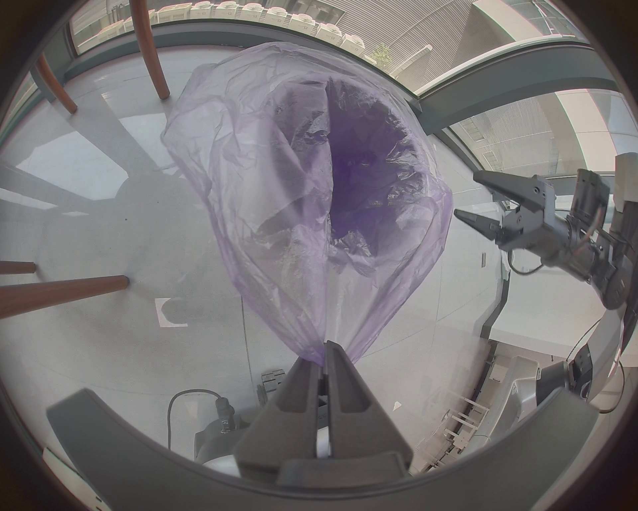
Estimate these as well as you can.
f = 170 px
When you look at this photo, can you tell me which of the two, the spot at pixel (445,307) or the spot at pixel (161,219), is positioned farther away from the camera that took it?
Answer: Farther: the spot at pixel (445,307)
How much distance separates the camera from the spot at pixel (213,351) (centimetres)? No need to be exact.
Answer: About 31 centimetres from the camera.
The spot at pixel (441,368) — depth (centimetres)? No need to be exact.
Answer: It's about 80 centimetres away.
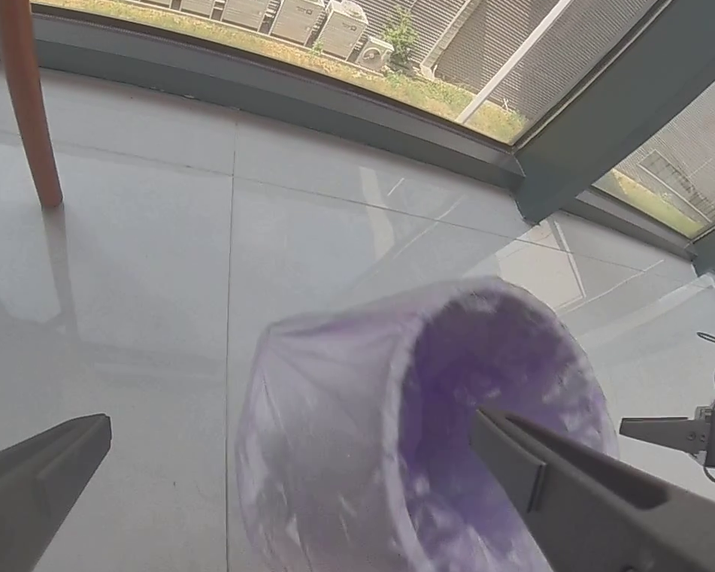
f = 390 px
When you look at this photo, can you tell me which of the two, the spot at pixel (617,211) or the spot at pixel (258,37), is positioned farther away from the camera that took it?
Answer: Farther: the spot at pixel (617,211)
How much distance separates the camera from the spot at pixel (162,396) (centimetres)? No need to be exact.
Answer: About 35 centimetres from the camera.
The spot at pixel (375,22) — depth (centimetres)? No need to be exact.
Answer: It's about 54 centimetres away.
